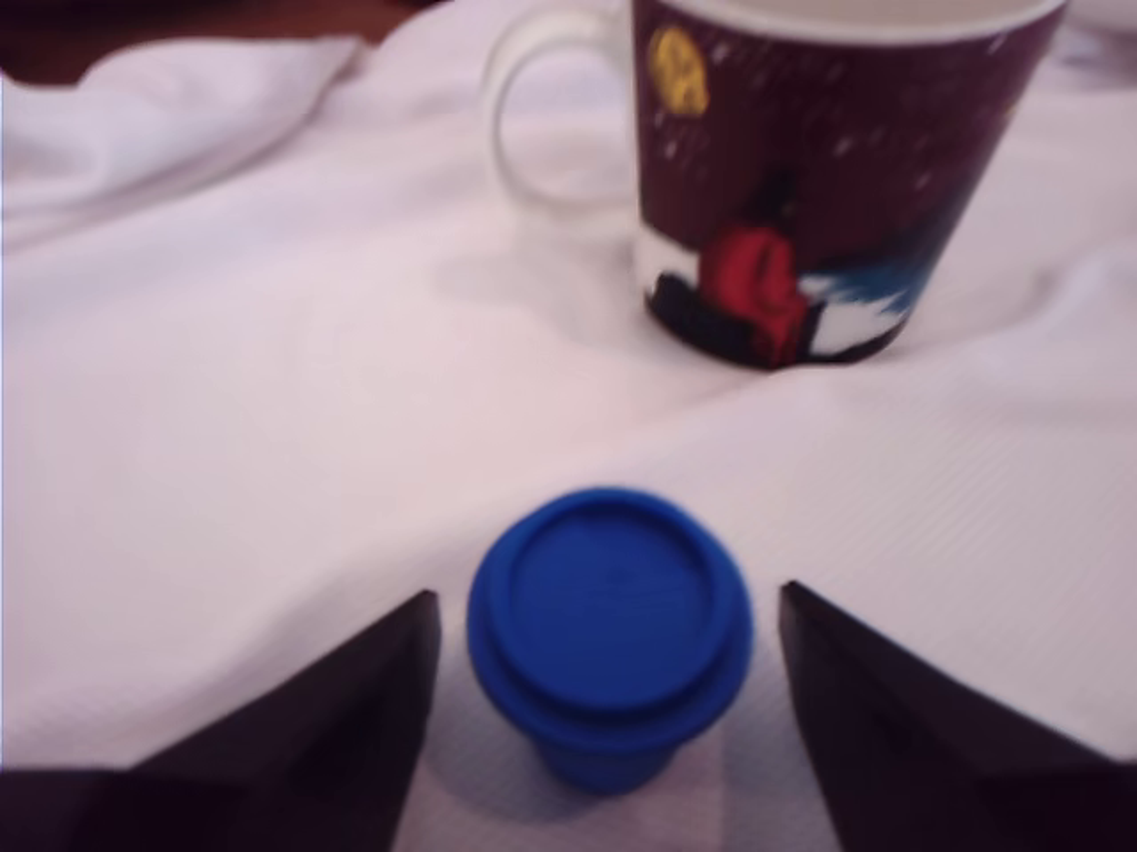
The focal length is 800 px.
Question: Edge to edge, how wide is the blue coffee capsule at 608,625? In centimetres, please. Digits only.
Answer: 3.5

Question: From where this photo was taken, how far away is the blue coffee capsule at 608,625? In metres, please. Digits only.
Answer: 0.101

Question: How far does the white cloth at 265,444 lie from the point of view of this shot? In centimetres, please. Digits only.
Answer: 16.7

